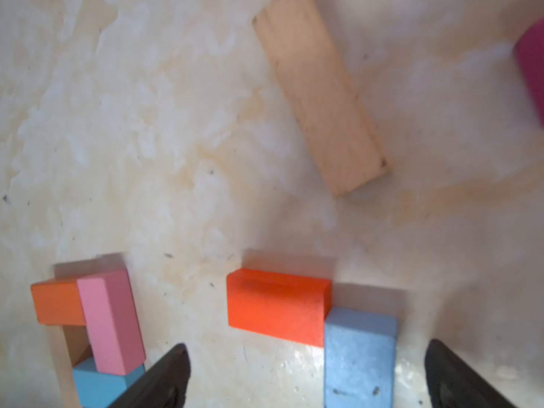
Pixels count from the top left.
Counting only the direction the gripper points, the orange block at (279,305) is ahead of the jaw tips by 0.02 m.
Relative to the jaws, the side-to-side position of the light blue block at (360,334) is 0.02 m to the right.
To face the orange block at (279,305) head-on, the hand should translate 0.01 m to the left and 0.01 m up.
